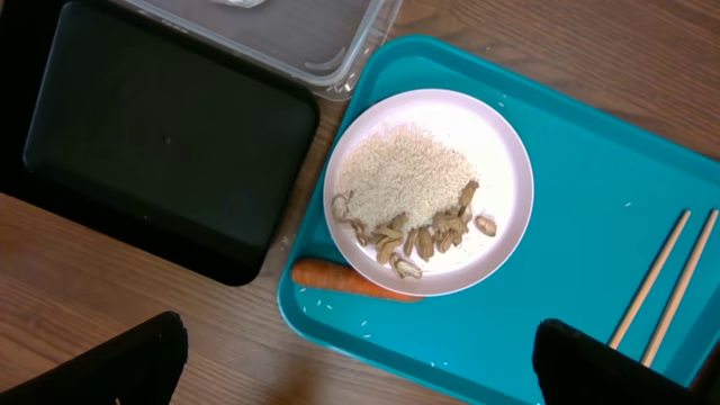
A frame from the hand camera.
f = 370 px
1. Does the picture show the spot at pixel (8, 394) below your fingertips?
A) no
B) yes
B
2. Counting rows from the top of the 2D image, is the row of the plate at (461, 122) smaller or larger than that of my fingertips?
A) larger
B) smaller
B
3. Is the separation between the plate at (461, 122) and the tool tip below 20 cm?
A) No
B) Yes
A
